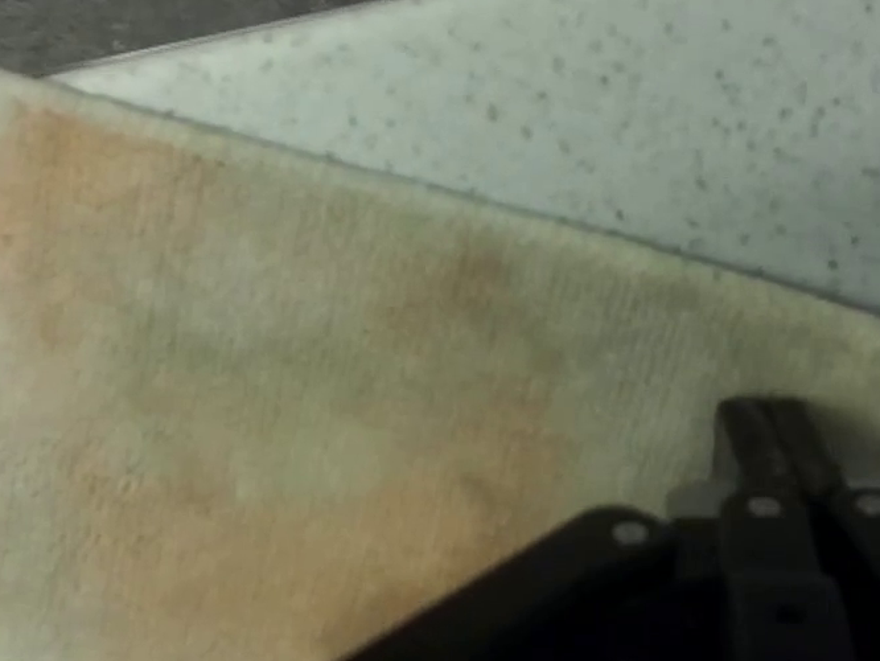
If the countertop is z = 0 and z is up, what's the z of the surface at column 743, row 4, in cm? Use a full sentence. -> Relative to the countertop, the height of the surface at column 743, row 4 is 0.0 cm.
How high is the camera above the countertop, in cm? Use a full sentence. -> The camera is 16.1 cm above the countertop.
